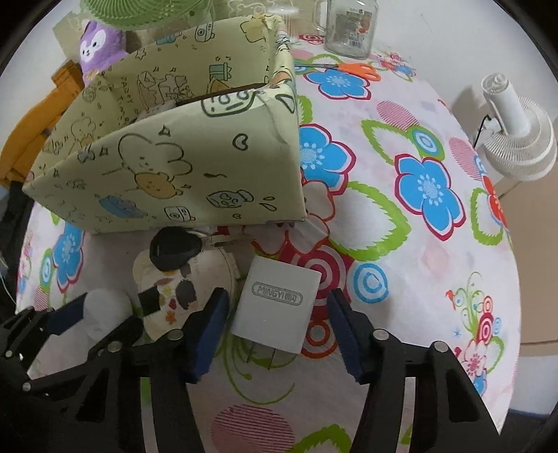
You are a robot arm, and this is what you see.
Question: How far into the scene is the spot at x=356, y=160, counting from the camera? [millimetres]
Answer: 162 mm

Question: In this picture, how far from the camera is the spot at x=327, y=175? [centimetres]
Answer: 15.8 cm

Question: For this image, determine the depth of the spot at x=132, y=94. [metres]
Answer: 0.151 m

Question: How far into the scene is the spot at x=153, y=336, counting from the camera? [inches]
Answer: 4.7 in

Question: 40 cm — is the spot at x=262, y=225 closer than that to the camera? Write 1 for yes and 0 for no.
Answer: 1

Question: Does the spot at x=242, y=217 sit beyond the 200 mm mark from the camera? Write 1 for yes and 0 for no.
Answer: 0

